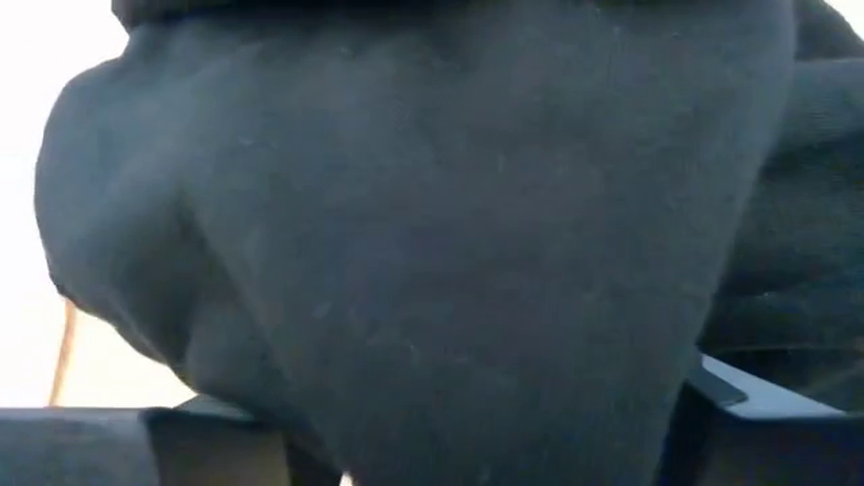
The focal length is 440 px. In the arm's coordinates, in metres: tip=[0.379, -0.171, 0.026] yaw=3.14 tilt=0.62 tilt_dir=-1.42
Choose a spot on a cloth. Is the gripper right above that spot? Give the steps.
Cloth: pixel (446, 243)
Where the gripper would land: (476, 323)
Offset right in the picture ≈ -0.002 m
Offset up in the picture ≈ 0.005 m
Picture right, in the arm's axes = (cos(yaw), sin(yaw)) = (cos(3.14), sin(3.14)) = (-1.000, 0.002)
Picture up, in the arm's axes = (-sin(yaw), cos(yaw)) = (-0.002, -1.000)
Move = offset right × picture right + offset up × picture up = -0.002 × (-1.000, 0.002) + 0.005 × (-0.002, -1.000) = (0.002, -0.005) m
New position = tip + move = (0.379, -0.171) + (0.002, -0.005) = (0.381, -0.176) m
Length of the move = √(0.002² + (-0.005)²) = 0.005 m
Lined up (within 0.02 m)? 0.005 < 0.02, so yes
